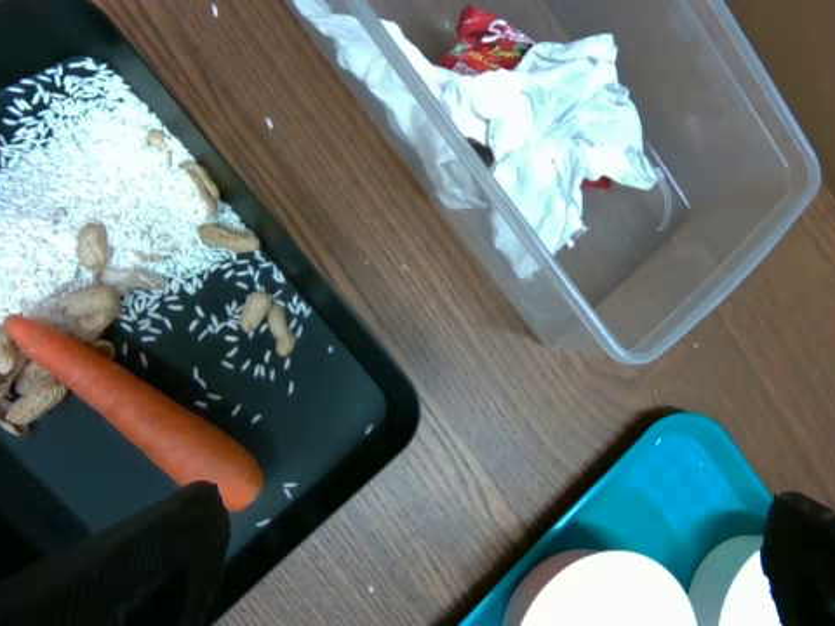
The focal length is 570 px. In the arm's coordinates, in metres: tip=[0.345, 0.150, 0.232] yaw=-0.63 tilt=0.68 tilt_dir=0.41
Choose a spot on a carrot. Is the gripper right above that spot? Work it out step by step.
Carrot: at (192, 451)
Going straight down, the gripper lands at: (335, 420)
Offset right in the picture ≈ -0.068 m
Offset up in the picture ≈ -0.011 m
Picture right, in the arm's axes = (cos(yaw), sin(yaw)) = (cos(-0.63), sin(-0.63)) = (0.808, -0.589)
Picture up, in the arm's axes = (-sin(yaw), cos(yaw)) = (0.589, 0.808)
Move = offset right × picture right + offset up × picture up = -0.068 × (0.808, -0.589) + (-0.011) × (0.589, 0.808) = (-0.061, 0.031) m
Goal = tip + move = (0.345, 0.150) + (-0.061, 0.031) = (0.284, 0.181) m
Length of the move = √((-0.061)² + 0.031²) = 0.068 m
Lined up (within 0.02 m)? 0.068 ≥ 0.02, so no
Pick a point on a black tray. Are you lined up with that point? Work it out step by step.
Black tray: at (37, 489)
Going straight down, the gripper lands at: (335, 420)
Offset right in the picture ≈ -0.136 m
Offset up in the picture ≈ -0.030 m
Picture right, in the arm's axes = (cos(yaw), sin(yaw)) = (cos(-0.63), sin(-0.63)) = (0.808, -0.589)
Picture up, in the arm's axes = (-sin(yaw), cos(yaw)) = (0.589, 0.808)
Move = offset right × picture right + offset up × picture up = -0.136 × (0.808, -0.589) + (-0.030) × (0.589, 0.808) = (-0.128, 0.056) m
Goal = tip + move = (0.345, 0.150) + (-0.128, 0.056) = (0.217, 0.206) m
Length of the move = √((-0.128)² + 0.056²) = 0.140 m
Lined up (within 0.02 m)? 0.140 ≥ 0.02, so no
